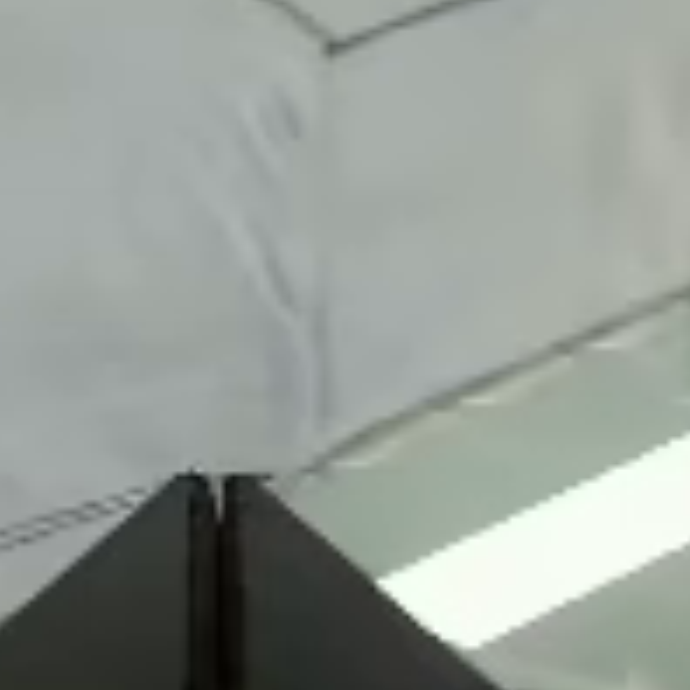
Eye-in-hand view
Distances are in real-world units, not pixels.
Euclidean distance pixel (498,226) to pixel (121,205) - 9.3 cm
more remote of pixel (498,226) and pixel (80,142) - pixel (498,226)
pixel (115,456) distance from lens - 32.9 cm
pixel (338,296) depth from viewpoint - 35.0 cm
